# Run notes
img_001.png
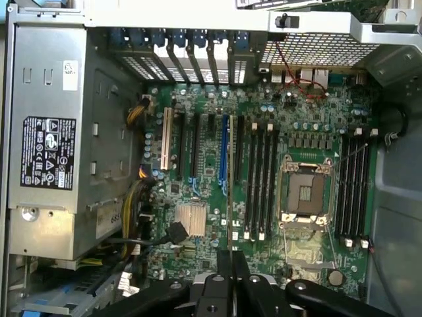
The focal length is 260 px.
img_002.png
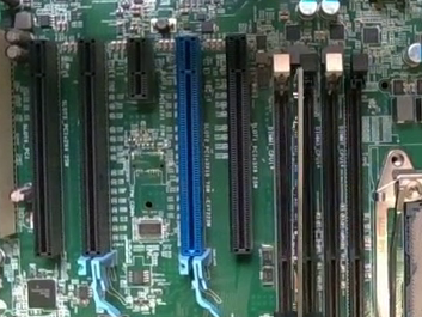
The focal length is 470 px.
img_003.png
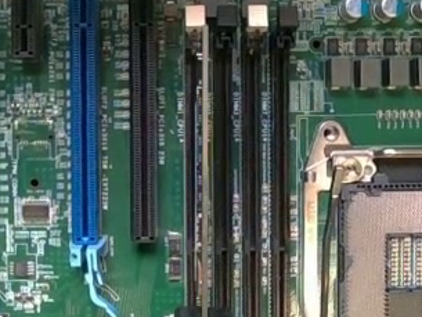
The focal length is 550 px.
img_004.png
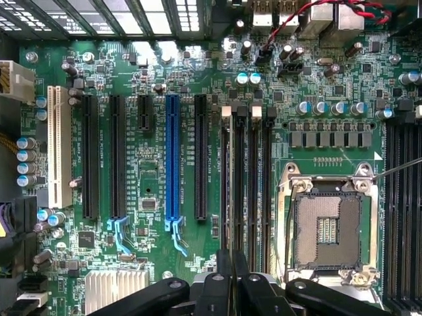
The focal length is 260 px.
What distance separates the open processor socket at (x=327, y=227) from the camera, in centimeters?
19.6cm
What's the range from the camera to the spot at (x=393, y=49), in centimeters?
19.5cm
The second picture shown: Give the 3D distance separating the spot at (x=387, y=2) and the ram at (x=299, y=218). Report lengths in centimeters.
10.1cm
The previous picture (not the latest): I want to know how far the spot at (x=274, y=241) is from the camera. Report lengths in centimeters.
20.2cm
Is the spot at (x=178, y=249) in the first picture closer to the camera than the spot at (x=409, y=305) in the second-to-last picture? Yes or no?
no
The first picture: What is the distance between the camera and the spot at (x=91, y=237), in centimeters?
26.7cm
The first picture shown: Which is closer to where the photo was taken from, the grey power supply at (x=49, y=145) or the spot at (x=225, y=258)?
the spot at (x=225, y=258)
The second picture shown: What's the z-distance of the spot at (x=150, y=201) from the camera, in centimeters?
20.8cm
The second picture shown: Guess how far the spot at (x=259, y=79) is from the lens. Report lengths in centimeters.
20.2cm
